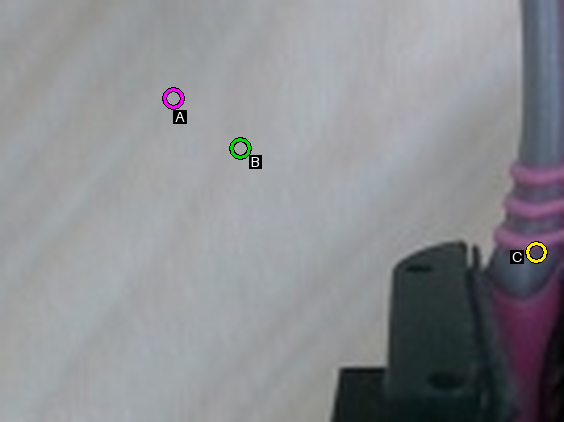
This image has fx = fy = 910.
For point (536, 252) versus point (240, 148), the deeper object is point (240, 148).
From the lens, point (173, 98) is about 16.5 cm away.
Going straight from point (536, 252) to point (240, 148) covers 7.9 cm.
